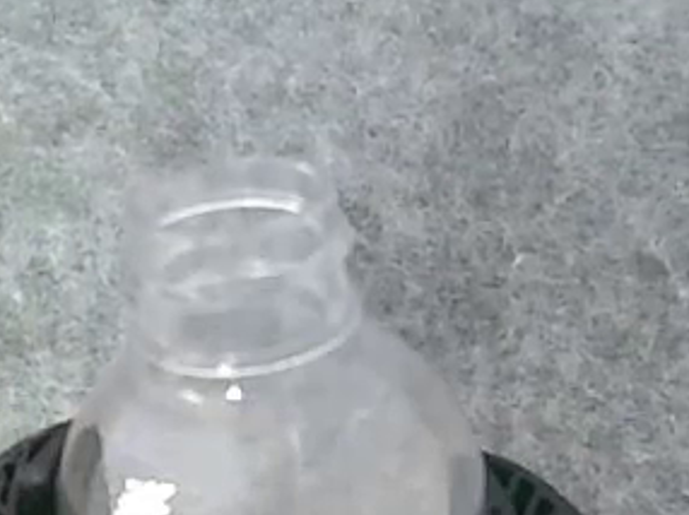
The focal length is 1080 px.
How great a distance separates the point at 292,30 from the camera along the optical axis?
8.95 inches

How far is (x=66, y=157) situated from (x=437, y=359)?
8.5cm

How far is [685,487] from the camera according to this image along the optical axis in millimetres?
204

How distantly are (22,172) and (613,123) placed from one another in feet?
0.393

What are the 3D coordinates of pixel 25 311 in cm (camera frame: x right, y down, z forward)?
(-6.3, 1.1, 21.2)

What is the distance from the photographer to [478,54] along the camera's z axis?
22.6 centimetres

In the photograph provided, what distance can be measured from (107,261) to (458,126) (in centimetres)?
7.6

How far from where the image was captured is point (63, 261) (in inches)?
8.43

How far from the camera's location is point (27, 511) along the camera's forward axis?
118 millimetres

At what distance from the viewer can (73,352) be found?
210 mm

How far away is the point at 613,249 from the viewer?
21.6 centimetres

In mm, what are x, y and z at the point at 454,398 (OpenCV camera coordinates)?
(21, 27, 208)

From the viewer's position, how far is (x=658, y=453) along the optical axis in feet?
0.675

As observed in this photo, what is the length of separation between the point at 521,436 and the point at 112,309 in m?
0.083

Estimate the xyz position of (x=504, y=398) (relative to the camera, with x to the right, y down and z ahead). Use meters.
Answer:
(0.030, 0.027, 0.208)

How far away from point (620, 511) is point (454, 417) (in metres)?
0.035

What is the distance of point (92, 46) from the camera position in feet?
0.742
